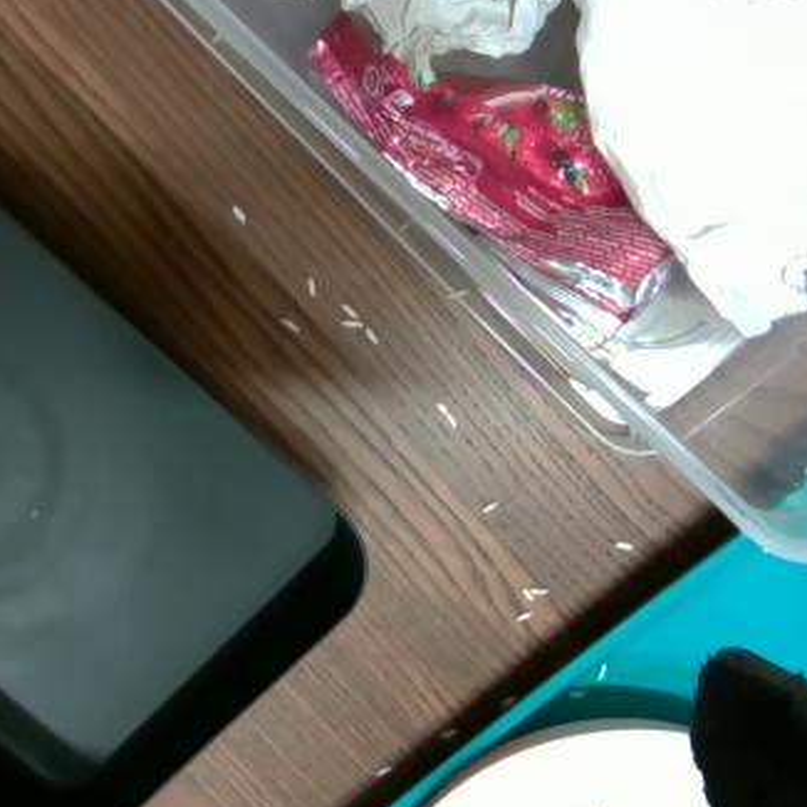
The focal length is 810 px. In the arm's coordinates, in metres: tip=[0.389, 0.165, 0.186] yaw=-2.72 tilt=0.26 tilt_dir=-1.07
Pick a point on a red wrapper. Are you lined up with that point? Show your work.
Red wrapper: pixel (483, 149)
Where the gripper would land: (322, 385)
Error right in the picture ≈ 0.046 m
Error up in the picture ≈ 0.077 m
Picture right, in the arm's axes = (cos(yaw), sin(yaw)) = (cos(-2.72), sin(-2.72)) = (-0.912, -0.409)
Picture up, in the arm's axes = (-sin(yaw), cos(yaw)) = (0.409, -0.912)
Move = error right · picture right + error up · picture up = 0.046 · (-0.912, -0.409) + 0.077 · (0.409, -0.912) = (-0.010, -0.089) m
Goal = tip + move = (0.389, 0.165) + (-0.010, -0.089) = (0.379, 0.076) m
Length of the move = √((-0.010)² + (-0.089)²) = 0.090 m
Lined up (within 0.02 m)? 0.090 ≥ 0.02, so no
